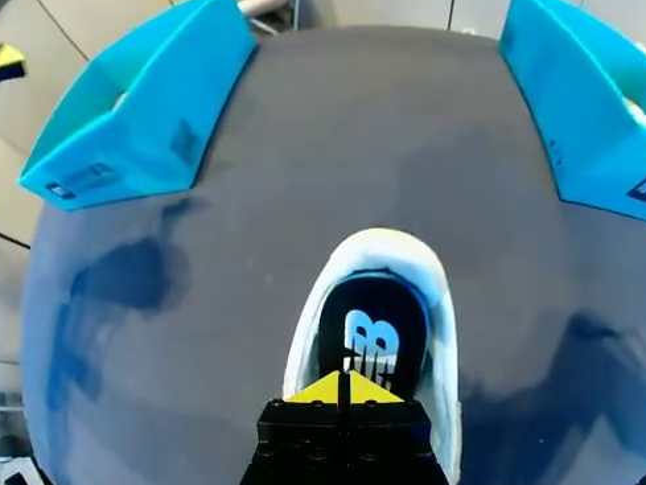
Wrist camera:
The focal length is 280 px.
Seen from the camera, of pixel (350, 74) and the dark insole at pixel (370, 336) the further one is pixel (350, 74).
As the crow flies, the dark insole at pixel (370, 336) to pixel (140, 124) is 26 cm.
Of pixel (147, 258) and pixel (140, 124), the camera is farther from pixel (147, 258).
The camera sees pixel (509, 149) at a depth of 24 cm.
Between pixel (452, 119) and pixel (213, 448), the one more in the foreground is pixel (213, 448).
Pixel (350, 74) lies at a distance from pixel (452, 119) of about 14 cm.
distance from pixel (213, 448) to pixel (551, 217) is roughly 41 cm
